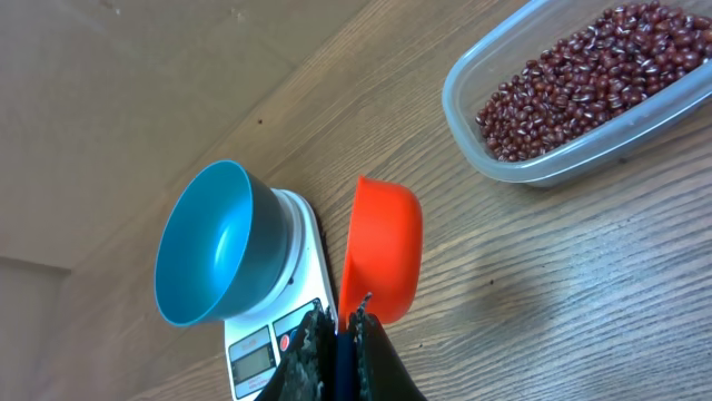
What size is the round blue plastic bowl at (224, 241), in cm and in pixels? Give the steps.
Real size ~ 15.7 cm
Edges: (184, 326), (257, 179)
Size in the image = sqrt((257 - 184)**2 + (326 - 179)**2) = 164 px
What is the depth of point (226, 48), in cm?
51.6
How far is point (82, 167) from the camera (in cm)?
63.7
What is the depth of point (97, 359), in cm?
65.2
